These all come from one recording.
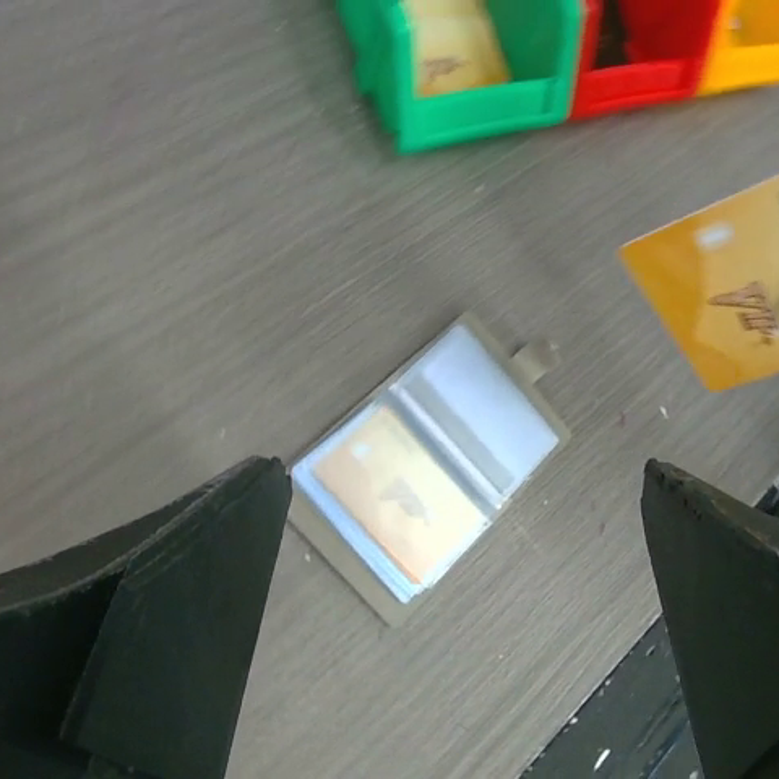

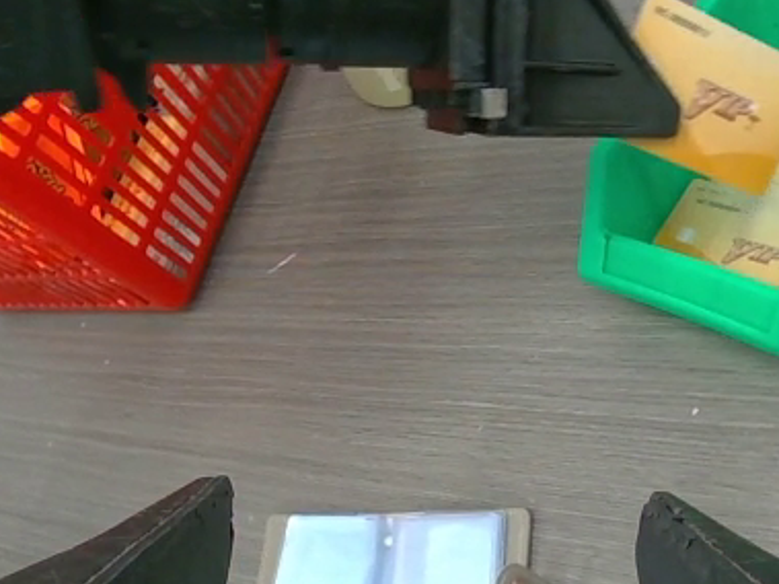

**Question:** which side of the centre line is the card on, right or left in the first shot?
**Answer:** Right.

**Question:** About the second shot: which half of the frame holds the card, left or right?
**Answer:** Right.

